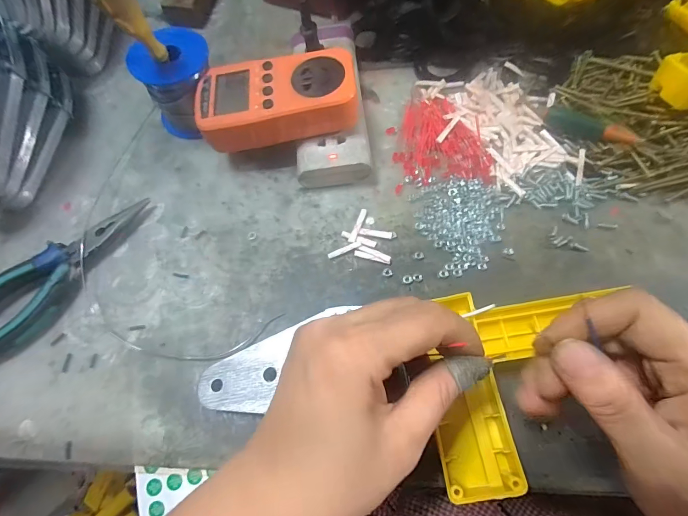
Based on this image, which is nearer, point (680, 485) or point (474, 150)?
point (680, 485)

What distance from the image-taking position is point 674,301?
0.865 ft

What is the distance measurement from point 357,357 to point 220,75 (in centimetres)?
27.0

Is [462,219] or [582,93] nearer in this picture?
[462,219]

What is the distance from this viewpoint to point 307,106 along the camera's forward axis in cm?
27.3

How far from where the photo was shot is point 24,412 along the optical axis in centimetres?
24.4

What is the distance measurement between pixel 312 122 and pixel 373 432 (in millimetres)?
228

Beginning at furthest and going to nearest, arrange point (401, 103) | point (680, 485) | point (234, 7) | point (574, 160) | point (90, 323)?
point (234, 7) > point (401, 103) > point (574, 160) > point (90, 323) > point (680, 485)

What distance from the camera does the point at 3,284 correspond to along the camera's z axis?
26.2 cm

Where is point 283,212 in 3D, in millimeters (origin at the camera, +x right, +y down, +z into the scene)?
(-52, -39, 306)

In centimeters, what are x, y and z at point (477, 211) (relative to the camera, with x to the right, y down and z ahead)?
(11.0, -3.8, 29.5)

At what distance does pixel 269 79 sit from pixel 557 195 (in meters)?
0.256

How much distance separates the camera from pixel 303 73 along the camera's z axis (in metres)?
0.281

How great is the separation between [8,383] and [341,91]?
0.320 metres

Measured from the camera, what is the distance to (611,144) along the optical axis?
30.4 centimetres

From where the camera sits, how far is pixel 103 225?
290mm

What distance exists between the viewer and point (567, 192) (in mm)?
300

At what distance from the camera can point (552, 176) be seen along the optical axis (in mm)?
304

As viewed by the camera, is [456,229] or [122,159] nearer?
[456,229]

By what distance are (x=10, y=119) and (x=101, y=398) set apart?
232 millimetres

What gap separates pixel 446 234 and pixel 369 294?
0.079 meters

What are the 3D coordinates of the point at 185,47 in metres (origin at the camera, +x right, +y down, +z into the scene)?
(-0.132, -0.176, 0.298)

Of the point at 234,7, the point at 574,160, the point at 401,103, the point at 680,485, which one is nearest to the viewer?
the point at 680,485
